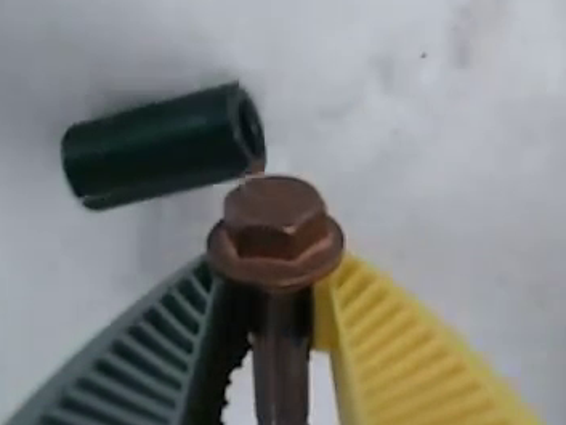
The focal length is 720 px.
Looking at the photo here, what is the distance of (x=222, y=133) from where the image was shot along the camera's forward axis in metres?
0.13

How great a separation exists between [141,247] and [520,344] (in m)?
0.10

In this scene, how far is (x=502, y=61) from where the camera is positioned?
0.13 metres

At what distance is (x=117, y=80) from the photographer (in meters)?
0.14

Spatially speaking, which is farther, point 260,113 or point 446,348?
point 260,113

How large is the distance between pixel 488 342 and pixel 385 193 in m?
0.05

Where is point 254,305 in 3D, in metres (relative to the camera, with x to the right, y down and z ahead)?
(-0.005, 0.015, 0.118)

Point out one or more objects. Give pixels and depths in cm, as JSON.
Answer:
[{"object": "held bolt", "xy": [279, 388], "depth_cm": 12.7}, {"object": "loose sleeve", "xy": [164, 145], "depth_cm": 13.4}]

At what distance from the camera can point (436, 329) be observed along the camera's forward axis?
4.16 inches

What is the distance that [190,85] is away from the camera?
141 mm

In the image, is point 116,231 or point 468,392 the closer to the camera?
point 468,392

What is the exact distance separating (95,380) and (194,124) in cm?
5.2

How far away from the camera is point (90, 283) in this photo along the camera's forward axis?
176 mm

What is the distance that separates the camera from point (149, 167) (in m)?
0.14

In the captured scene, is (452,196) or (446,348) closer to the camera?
(446,348)

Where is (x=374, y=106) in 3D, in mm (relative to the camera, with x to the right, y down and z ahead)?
(18, -21, 141)

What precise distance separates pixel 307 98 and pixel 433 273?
0.05m

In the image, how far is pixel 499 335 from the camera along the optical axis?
0.18m
